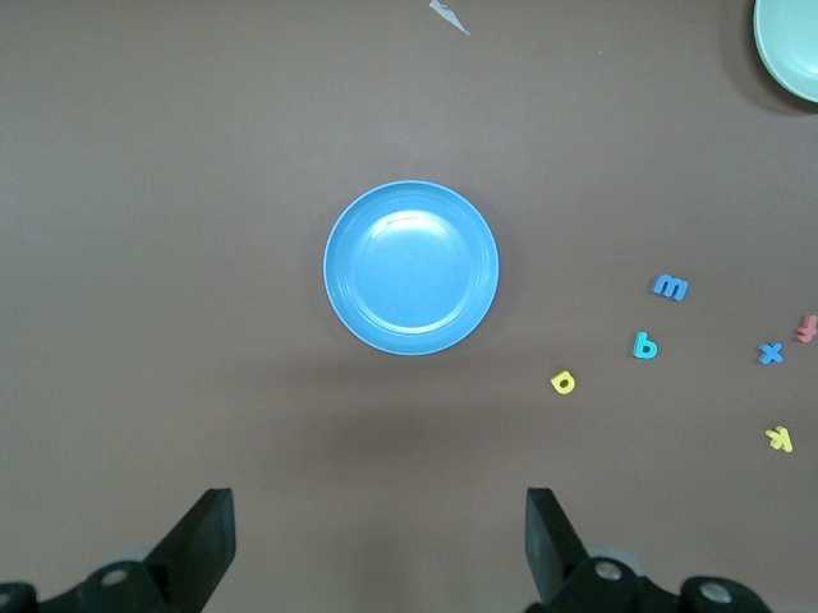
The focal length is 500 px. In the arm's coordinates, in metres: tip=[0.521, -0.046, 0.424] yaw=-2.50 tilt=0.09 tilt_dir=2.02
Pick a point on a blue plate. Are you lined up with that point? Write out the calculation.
Blue plate: pixel (410, 258)
Going straight down, the gripper lands at: (410, 303)
Offset right in the image: about 0.003 m
Offset up in the image: about 0.052 m
Image right, in the arm's axes = (cos(yaw), sin(yaw)) = (cos(-2.50), sin(-2.50)) = (-0.801, -0.598)
Image up, in the arm's axes = (-sin(yaw), cos(yaw)) = (0.598, -0.801)
Move = offset right * image right + offset up * image up = 0.003 * (-0.801, -0.598) + 0.052 * (0.598, -0.801) = (0.029, -0.043) m
Goal = tip + move = (0.521, -0.046) + (0.029, -0.043) = (0.550, -0.089) m
Distance to move = sqrt(0.029^2 + (-0.043)^2) = 0.052 m
Lined up (within 0.02 m)? 0.052 >= 0.02, so no
